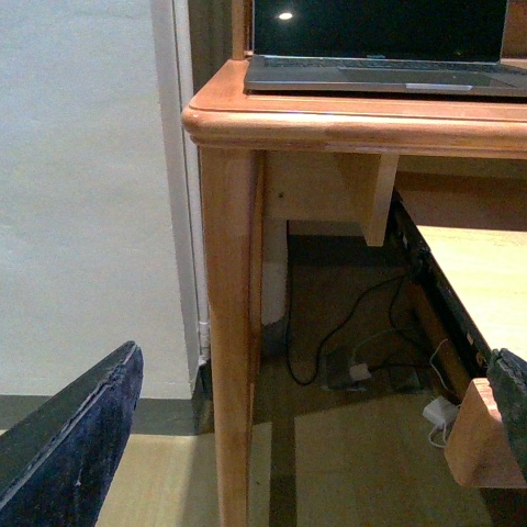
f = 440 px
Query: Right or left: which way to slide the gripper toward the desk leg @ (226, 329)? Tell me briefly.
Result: Left, as far as I can tell.
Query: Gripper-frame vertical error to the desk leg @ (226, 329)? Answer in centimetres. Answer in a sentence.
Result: It's 18.0 centimetres down in the gripper's frame.
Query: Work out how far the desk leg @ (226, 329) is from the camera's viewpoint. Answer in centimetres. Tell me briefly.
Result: Approximately 40.3 centimetres.
